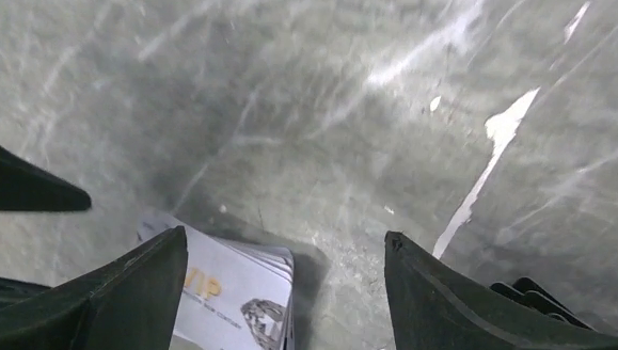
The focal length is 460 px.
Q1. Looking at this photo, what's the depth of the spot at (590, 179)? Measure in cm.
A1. 15.0 cm

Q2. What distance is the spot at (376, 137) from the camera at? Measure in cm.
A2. 18.8 cm

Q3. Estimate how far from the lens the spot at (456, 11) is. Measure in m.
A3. 0.169 m

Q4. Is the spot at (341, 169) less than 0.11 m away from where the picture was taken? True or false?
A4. false

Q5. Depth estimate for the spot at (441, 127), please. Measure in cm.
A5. 17.4 cm

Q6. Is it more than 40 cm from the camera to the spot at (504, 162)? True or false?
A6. false

